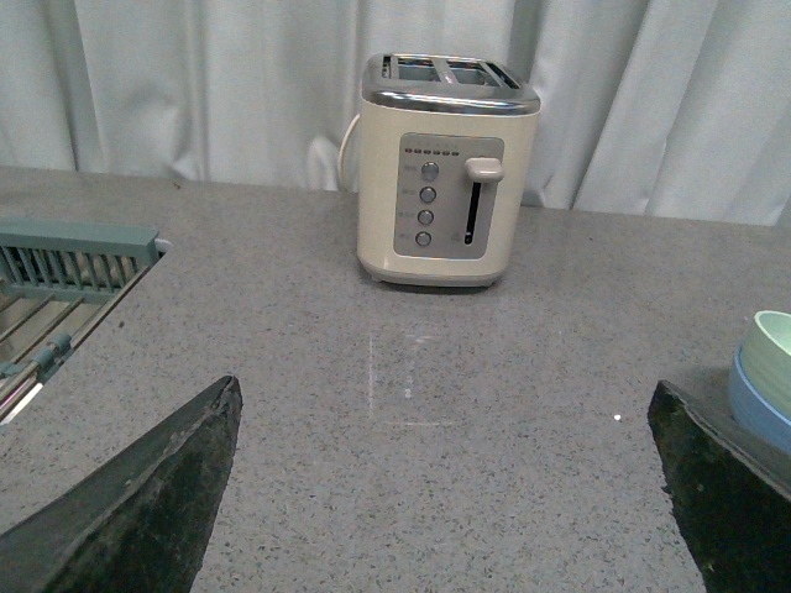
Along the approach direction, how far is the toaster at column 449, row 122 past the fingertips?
Approx. 33.3 cm
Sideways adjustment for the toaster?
3.3 cm right
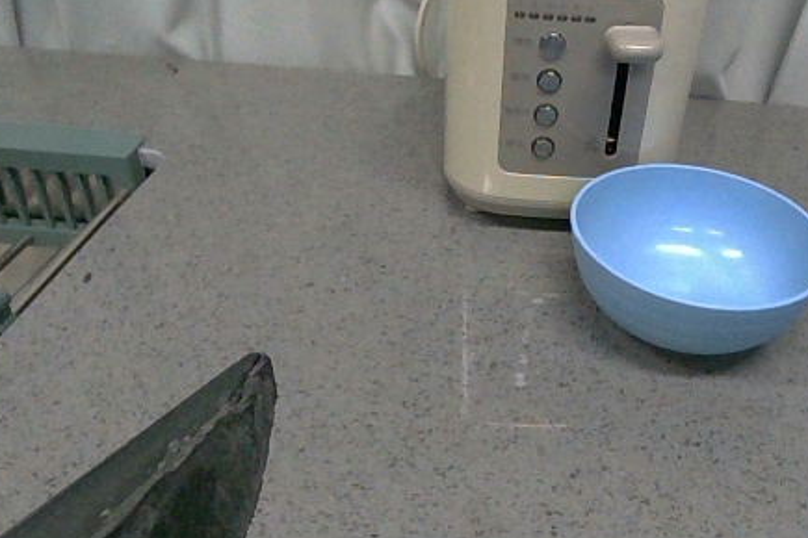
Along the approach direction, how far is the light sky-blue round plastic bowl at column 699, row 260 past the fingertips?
Approx. 30.3 cm
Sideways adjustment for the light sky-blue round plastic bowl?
10.6 cm right
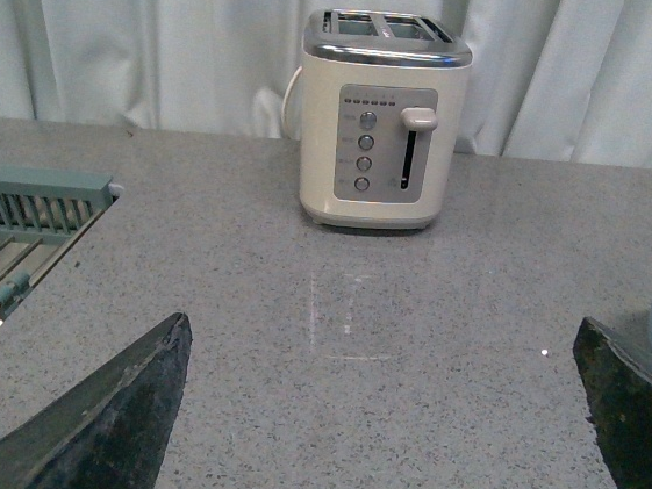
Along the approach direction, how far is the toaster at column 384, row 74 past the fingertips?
Approx. 33.1 cm
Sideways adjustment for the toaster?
3.1 cm right
